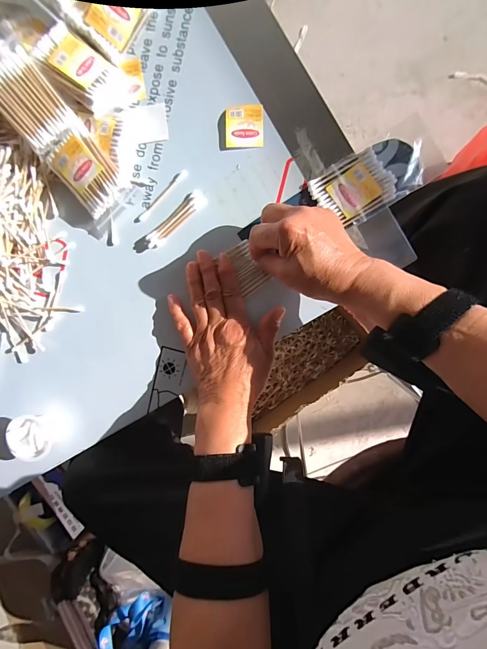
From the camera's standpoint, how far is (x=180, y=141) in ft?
1.184

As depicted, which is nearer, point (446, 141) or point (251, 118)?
point (251, 118)

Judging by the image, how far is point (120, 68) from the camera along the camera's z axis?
1.169ft

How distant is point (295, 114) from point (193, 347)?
0.268 meters

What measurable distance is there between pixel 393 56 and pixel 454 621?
1003mm

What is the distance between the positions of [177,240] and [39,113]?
7.24 inches

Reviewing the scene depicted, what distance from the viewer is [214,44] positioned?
1.145 feet

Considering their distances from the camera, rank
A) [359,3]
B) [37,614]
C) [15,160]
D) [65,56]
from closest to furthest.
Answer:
1. [65,56]
2. [15,160]
3. [359,3]
4. [37,614]

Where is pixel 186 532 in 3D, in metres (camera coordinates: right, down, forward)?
(-0.049, 0.180, 0.283)

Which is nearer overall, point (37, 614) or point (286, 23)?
point (286, 23)

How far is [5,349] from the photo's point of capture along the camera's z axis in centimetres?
39.9

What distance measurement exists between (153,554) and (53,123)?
491mm

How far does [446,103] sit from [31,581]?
1.665 m

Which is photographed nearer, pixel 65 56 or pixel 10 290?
pixel 65 56

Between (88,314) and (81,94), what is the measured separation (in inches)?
9.11

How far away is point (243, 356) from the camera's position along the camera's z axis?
33.1 centimetres

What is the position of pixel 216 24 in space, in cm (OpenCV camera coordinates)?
(-2.8, -31.8, 34.6)

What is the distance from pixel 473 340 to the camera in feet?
0.754

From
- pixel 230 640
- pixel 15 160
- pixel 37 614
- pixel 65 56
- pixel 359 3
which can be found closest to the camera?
pixel 230 640

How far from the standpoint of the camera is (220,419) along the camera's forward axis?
31.2 cm

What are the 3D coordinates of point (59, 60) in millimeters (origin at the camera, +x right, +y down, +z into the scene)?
(-184, -265, 328)

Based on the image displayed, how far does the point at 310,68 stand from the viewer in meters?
0.788

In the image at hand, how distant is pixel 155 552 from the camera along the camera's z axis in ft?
1.274
